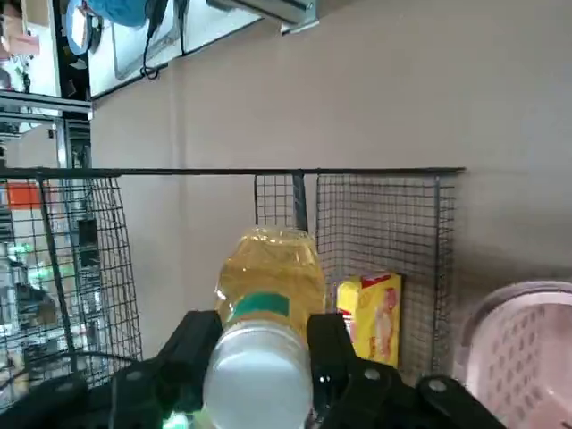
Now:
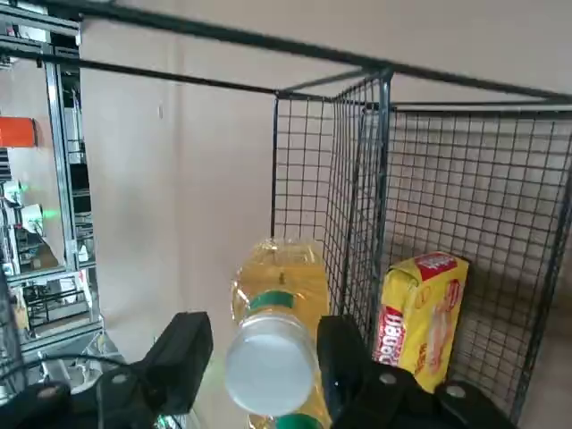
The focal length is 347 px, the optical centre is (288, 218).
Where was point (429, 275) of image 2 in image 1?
[367, 285]
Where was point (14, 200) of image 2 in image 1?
[18, 259]
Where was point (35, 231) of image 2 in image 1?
[40, 287]
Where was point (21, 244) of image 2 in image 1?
[22, 303]
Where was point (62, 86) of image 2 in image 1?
[70, 152]
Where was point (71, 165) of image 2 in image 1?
[79, 222]
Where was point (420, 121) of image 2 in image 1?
[359, 178]
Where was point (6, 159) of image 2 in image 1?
[9, 221]
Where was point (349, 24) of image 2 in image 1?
[306, 112]
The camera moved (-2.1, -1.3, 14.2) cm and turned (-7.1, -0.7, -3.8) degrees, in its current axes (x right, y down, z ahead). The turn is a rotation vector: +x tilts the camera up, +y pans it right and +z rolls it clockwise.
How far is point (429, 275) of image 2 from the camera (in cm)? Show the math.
Same point in image 1: (367, 285)
Lens distortion: small
Corrected for the turn = (367, 285) rotated by (7.1, 0.7, 3.8) degrees = (367, 246)
Shift in x = 367 - 429 = -62 px
Pixels from centre = 367 - 288 = 79 px
Depth = (focal length * move right - pixels from centre * move ahead) / shift = (347 * (-2.1) - 79 * 14.2) / (-62) = (-728.7 - 1121.8) / (-62) = -1850.5 / (-62) = 29.8 cm
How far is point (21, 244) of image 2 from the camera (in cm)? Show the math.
Same point in image 1: (22, 303)
Lens distortion: small
Corrected for the turn = (22, 303) rotated by (7.1, 0.7, 3.8) degrees = (30, 241)
Shift in x = 30 - 21 = 9 px, too small to triangulate
Estimated depth: about 347.8 cm
